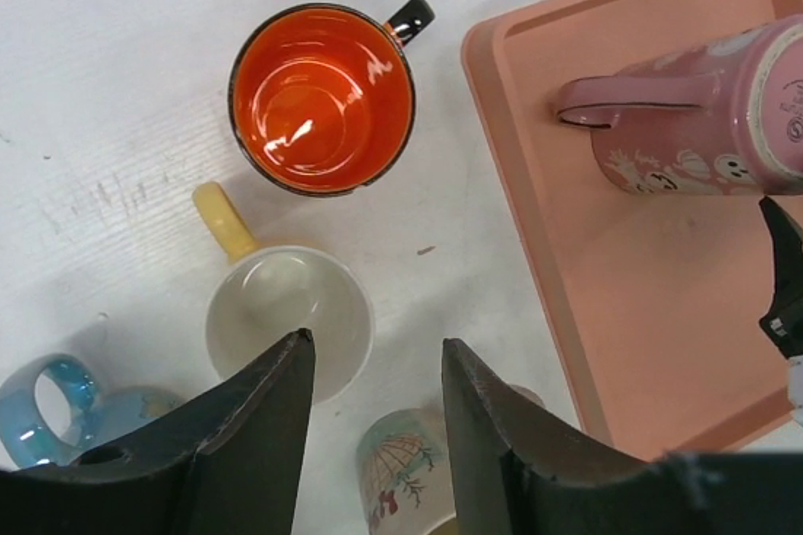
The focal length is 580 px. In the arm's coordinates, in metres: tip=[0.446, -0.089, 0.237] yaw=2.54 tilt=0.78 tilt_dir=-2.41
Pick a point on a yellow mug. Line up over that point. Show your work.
Yellow mug: pixel (277, 290)
Going straight down, the gripper lands at: (311, 265)
Gap right in the image ≈ -0.021 m
Gap up in the image ≈ -0.016 m
Image right, in the arm's axes = (cos(yaw), sin(yaw)) = (cos(2.54), sin(2.54)) = (-0.824, 0.566)
Image up, in the arm's axes = (-sin(yaw), cos(yaw)) = (-0.566, -0.824)
Move = gap right × image right + gap up × image up = -0.021 × (-0.824, 0.566) + (-0.016) × (-0.566, -0.824) = (0.026, 0.001) m
New position = tip + move = (0.446, -0.089) + (0.026, 0.001) = (0.472, -0.088) m
Distance to move = √(0.026² + 0.001²) = 0.026 m
Lined up already (within 0.02 m)? 0.026 ≥ 0.02, so no
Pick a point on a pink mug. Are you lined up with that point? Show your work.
Pink mug: pixel (738, 115)
Going straight down, the gripper lands at: (311, 265)
Gap right in the image ≈ 0.189 m
Gap up in the image ≈ 0.080 m
Image right, in the arm's axes = (cos(yaw), sin(yaw)) = (cos(2.54), sin(2.54)) = (-0.824, 0.566)
Image up, in the arm's axes = (-sin(yaw), cos(yaw)) = (-0.566, -0.824)
Move = gap right × image right + gap up × image up = 0.189 × (-0.824, 0.566) + 0.080 × (-0.566, -0.824) = (-0.201, 0.041) m
New position = tip + move = (0.446, -0.089) + (-0.201, 0.041) = (0.245, -0.048) m
Distance to move = √((-0.201)² + 0.041²) = 0.205 m
Lined up (within 0.02 m)? 0.205 ≥ 0.02, so no
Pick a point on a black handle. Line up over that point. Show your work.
Black handle: pixel (414, 15)
Going straight down, the gripper lands at: (311, 265)
Gap right in the image ≈ 0.047 m
Gap up in the image ≈ 0.132 m
Image right, in the arm's axes = (cos(yaw), sin(yaw)) = (cos(2.54), sin(2.54)) = (-0.824, 0.566)
Image up, in the arm's axes = (-sin(yaw), cos(yaw)) = (-0.566, -0.824)
Move = gap right × image right + gap up × image up = 0.047 × (-0.824, 0.566) + 0.132 × (-0.566, -0.824) = (-0.113, -0.082) m
New position = tip + move = (0.446, -0.089) + (-0.113, -0.082) = (0.333, -0.171) m
Distance to move = √((-0.113)² + (-0.082)²) = 0.140 m
Lined up already (within 0.02 m)? 0.140 ≥ 0.02, so no
